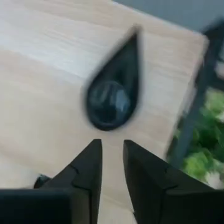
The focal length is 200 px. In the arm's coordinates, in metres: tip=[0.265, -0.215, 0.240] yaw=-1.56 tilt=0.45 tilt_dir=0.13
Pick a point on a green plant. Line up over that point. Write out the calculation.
Green plant: at (221, 140)
Spot straight below the gripper: (109, 140)
Offset right in the image ~ 0.121 m
Offset up in the image ~ 0.000 m
Image right, in the arm's axes = (cos(yaw), sin(yaw)) = (cos(-1.56), sin(-1.56)) = (0.011, -1.000)
Image up, in the arm's axes = (-sin(yaw), cos(yaw)) = (1.000, 0.011)
Move = offset right * image right + offset up * image up = 0.121 * (0.011, -1.000) + 0.000 * (1.000, 0.011) = (0.001, -0.121) m
Goal = tip + move = (0.265, -0.215) + (0.001, -0.121) = (0.266, -0.336) m
Distance to move = sqrt(0.001**2 + (-0.121)**2) = 0.121 m
Lined up before moving (within 0.02 m)? 0.121 >= 0.02, so no
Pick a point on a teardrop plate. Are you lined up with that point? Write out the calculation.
Teardrop plate: at (111, 93)
Spot straight below the gripper: (109, 140)
Offset right in the image ~ 0.001 m
Offset up in the image ~ 0.042 m
Image right, in the arm's axes = (cos(yaw), sin(yaw)) = (cos(-1.56), sin(-1.56)) = (0.011, -1.000)
Image up, in the arm's axes = (-sin(yaw), cos(yaw)) = (1.000, 0.011)
Move = offset right * image right + offset up * image up = 0.001 * (0.011, -1.000) + 0.042 * (1.000, 0.011) = (0.042, -0.001) m
Goal = tip + move = (0.265, -0.215) + (0.042, -0.001) = (0.307, -0.216) m
Distance to move = sqrt(0.042**2 + (-0.001)**2) = 0.042 m
Lined up (within 0.02 m)? 0.042 >= 0.02, so no
